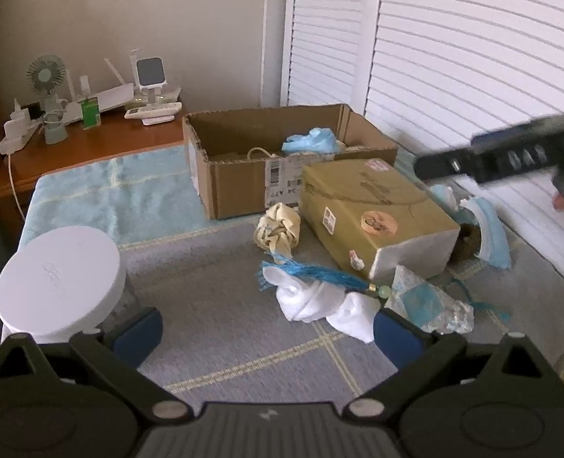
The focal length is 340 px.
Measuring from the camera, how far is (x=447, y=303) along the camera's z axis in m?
0.23

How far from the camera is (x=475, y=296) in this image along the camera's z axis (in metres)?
0.28

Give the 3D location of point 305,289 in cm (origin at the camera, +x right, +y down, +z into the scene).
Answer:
(1.6, 4.2, 23.1)

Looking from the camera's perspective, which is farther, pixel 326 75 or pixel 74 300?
pixel 326 75

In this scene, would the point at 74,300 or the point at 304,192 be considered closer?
the point at 74,300

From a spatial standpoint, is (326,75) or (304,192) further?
(326,75)

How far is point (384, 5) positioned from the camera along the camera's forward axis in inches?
19.23

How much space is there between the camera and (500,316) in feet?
0.84

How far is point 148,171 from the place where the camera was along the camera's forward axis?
1.368ft

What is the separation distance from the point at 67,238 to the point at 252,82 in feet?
3.08

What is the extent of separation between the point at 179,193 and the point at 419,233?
267mm

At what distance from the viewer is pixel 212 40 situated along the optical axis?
876 mm

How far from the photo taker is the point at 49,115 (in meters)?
0.60

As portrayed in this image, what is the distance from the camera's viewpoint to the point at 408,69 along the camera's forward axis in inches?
19.42

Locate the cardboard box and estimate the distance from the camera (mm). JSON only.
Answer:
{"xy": [240, 186], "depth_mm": 323}

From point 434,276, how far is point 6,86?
1087mm

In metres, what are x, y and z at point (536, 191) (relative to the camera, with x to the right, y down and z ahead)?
(0.326, -0.048, 0.337)

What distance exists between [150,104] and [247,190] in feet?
1.87
